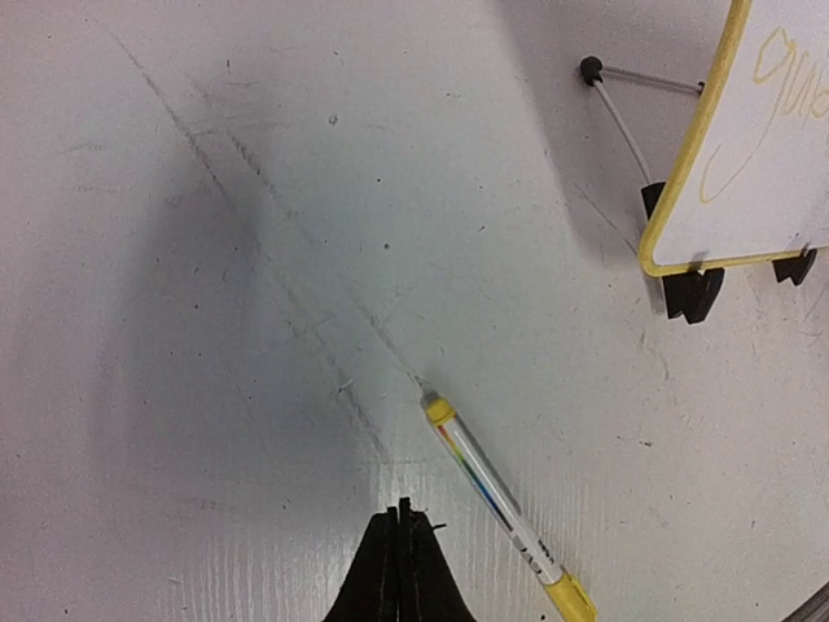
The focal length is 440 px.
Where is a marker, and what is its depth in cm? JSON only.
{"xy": [468, 450], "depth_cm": 17.3}
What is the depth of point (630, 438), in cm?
19.3
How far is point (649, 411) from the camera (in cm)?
19.8
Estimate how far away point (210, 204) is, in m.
0.17
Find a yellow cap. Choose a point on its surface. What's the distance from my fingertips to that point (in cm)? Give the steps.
Where the fingertips would meet: pixel (404, 526), depth ≈ 9.4 cm
Yellow cap: pixel (438, 408), depth ≈ 17.3 cm
Forward = object depth - fingertip depth = 17.3 - 9.4 = 7.9 cm
Right of the fingertips ≈ 1.4 cm
Down from the fingertips ≈ -1.0 cm
Distance = sqrt(forward^2 + right^2 + down^2) = sqrt(7.9^2 + 1.4^2 + (-1.0)^2) = 8.1 cm
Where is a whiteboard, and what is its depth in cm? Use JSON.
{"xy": [744, 197], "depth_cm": 16.1}
